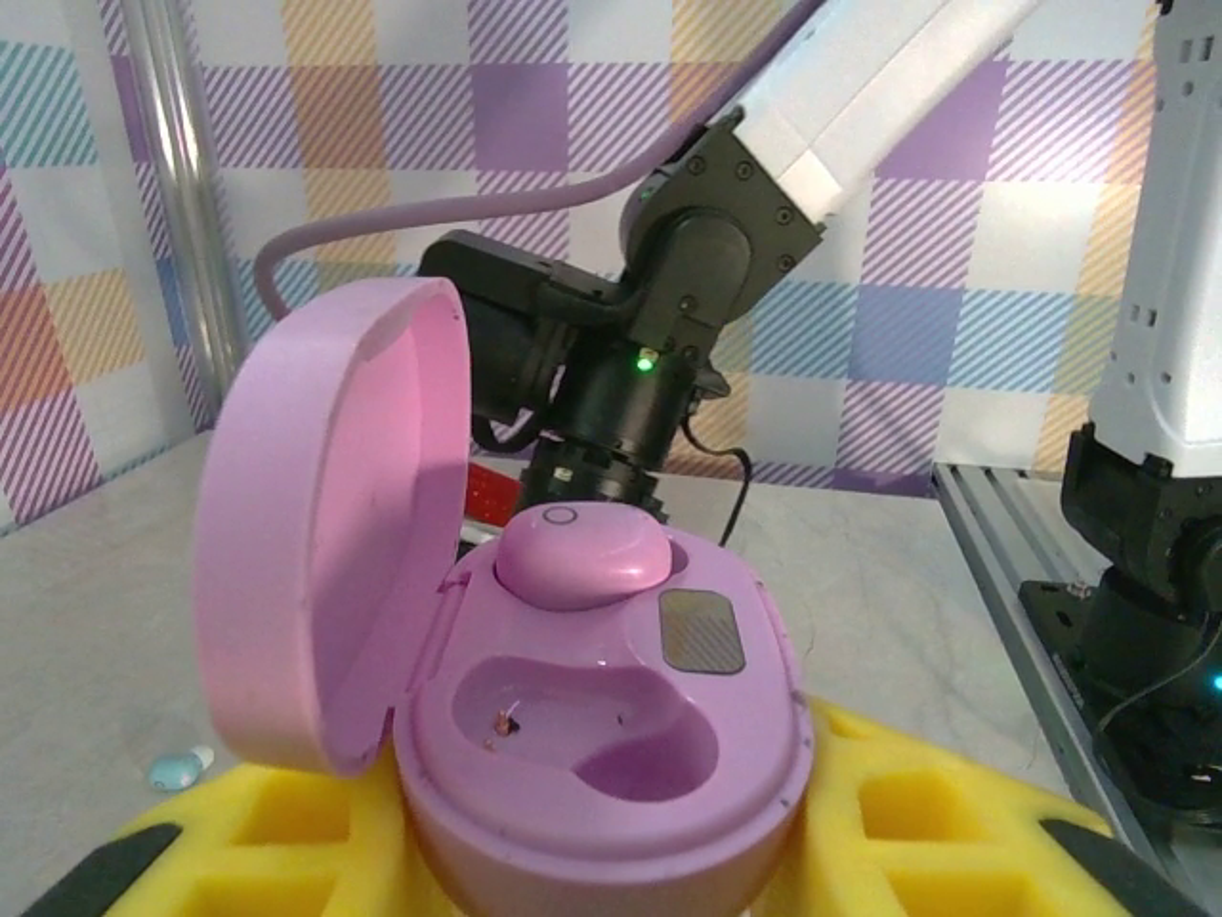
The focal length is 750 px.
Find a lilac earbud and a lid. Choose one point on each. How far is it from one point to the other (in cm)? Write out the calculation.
Lilac earbud: at (583, 554), depth ≈ 8.2 cm
Lid: at (335, 535), depth ≈ 6.8 cm
Offset across the image ≈ 2.3 cm
Depth offset = 8.2 - 6.8 = 1.4 cm
Distance = √(offset across the image² + depth offset²) = √(2.3² + 1.4²) = 2.7 cm
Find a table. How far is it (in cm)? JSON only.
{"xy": [77, 631], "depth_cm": 45.5}
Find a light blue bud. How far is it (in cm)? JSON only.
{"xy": [182, 768], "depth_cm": 34.4}
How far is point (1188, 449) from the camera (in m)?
0.32
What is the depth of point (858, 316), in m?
0.67
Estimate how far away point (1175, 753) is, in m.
0.35
